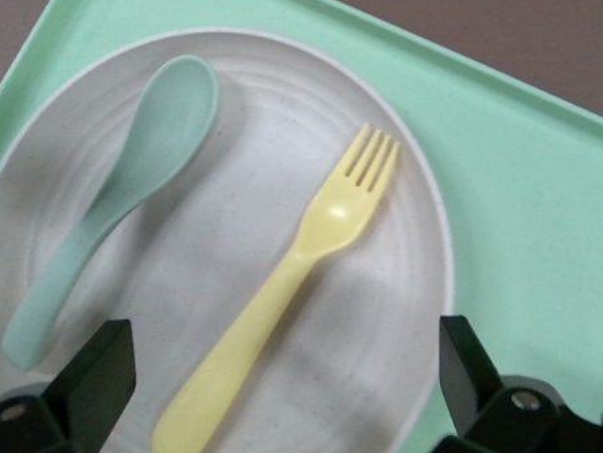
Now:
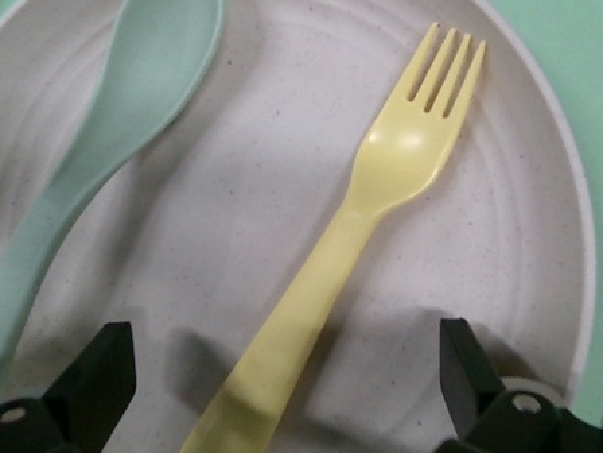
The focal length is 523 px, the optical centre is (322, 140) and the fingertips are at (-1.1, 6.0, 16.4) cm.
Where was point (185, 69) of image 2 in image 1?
[187, 137]
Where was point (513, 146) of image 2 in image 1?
[413, 216]
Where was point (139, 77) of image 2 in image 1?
[153, 140]
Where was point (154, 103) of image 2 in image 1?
[163, 160]
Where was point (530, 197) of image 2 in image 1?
[421, 254]
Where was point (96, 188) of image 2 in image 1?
[116, 222]
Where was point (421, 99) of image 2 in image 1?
[354, 176]
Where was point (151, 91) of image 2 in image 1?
[161, 151]
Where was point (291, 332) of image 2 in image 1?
[246, 337]
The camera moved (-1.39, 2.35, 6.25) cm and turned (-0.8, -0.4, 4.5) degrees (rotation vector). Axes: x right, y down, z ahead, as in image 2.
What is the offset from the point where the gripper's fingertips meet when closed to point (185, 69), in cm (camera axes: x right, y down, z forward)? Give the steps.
In image 1: (187, 137)
Lens distortion: small
With the camera's turn undone = (187, 137) rotated by (0.8, 0.4, -4.5) degrees = (191, 140)
Shift in y = 140 - 69 = 71 px
Pixels from centre = 140 - 140 = 0 px
Depth = (focal length · move down - pixels from centre · move ahead) / shift = (523 · 2.35 - 0 · 6.25) / 71 = (1229.05 - 0) / 71 = 1229.05 / 71 = 17.3 cm
Right of the camera = (x - centre x) · depth / focal length = (185 - 322) · 17.3 / 523 = -4.5 cm
Down from the camera = (y - centre y) · depth / focal length = (69 - 140) · 17.3 / 523 = -2.3 cm
Offset = (right, down, depth) - fingertips = (-4.5, -2.3, 17.3) - (-1.1, 6.0, 16.4) = (-3.4, -8.3, 0.9) cm
Is that point where the fingertips would close? no
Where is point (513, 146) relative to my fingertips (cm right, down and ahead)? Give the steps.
In image 1: (413, 216)
Lens distortion: small
With the camera's turn undone = (413, 216) rotated by (0.8, 0.4, -4.5) degrees = (422, 201)
Shift in x = 422 - 513 = -91 px
Pixels from centre = 422 - 322 = 100 px
Depth = (focal length · move right - pixels from centre · move ahead) / shift = (523 · (-1.39) - 100 · 6.25) / (-91) = (-726.97 - 625) / (-91) = -1351.97 / (-91) = 14.9 cm
Right of the camera = (x - centre x) · depth / focal length = (513 - 322) · 14.9 / 523 = 5.4 cm
Down from the camera = (y - centre y) · depth / focal length = (146 - 140) · 14.9 / 523 = 0.2 cm
Offset = (right, down, depth) - fingertips = (5.4, 0.2, 14.9) - (-1.1, 6.0, 16.4) = (6.5, -5.8, -1.5) cm
Is that point where the fingertips would close? no
